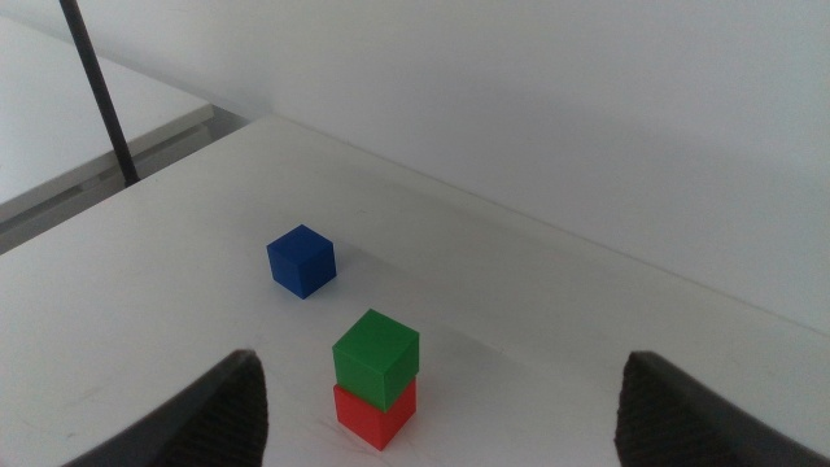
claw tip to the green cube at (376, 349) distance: 33.6 centimeters
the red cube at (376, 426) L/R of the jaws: Left
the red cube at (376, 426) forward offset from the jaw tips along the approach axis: 29.7 centimeters
